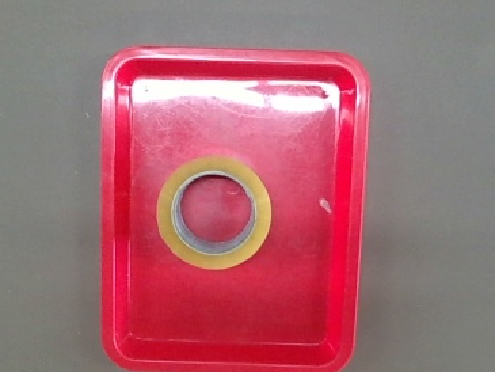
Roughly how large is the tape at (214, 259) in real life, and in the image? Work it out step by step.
True size ~ 11.1 cm
Edge pixels: (214, 156), (214, 269)
Size in pixels = 269 - 156 = 113 px
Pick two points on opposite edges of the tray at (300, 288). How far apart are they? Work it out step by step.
True size ~ 26.5 cm
Edge pixels: (101, 208), (362, 215)
Size in pixels = sqrt((362 - 101)**2 + (215 - 208)**2) = 261 px
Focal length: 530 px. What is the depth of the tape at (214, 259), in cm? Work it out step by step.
Depth = focal length * true size / size in pixels = 530 * 11.1 / 113 = 52.1 cm
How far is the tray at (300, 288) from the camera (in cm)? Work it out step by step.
Depth = focal length * true size / size in pixels = 530 * 26.5 / 261 = 53.8 cm
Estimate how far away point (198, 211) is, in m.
0.564
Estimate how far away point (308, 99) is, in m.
0.549
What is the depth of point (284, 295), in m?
0.575
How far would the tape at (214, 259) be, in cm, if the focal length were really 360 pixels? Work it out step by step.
Depth = focal length * true size / size in pixels = 360 * 11.1 / 113 = 35.4 cm
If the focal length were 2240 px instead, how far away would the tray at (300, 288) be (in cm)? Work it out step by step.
Depth = focal length * true size / size in pixels = 2240 * 26.5 / 261 = 227.4 cm
